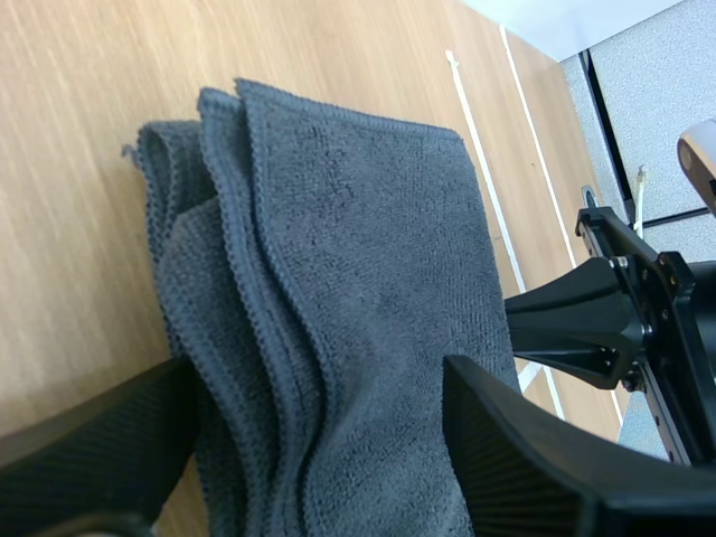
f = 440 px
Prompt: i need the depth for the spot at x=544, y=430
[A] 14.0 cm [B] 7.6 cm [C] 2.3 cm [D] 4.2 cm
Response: B

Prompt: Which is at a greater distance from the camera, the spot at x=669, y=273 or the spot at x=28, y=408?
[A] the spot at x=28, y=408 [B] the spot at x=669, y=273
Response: B

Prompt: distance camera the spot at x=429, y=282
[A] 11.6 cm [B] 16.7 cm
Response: B

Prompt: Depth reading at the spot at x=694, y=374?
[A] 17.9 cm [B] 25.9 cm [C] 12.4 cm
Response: A

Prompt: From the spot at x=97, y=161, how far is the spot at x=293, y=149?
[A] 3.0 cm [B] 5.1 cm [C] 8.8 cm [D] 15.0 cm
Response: B

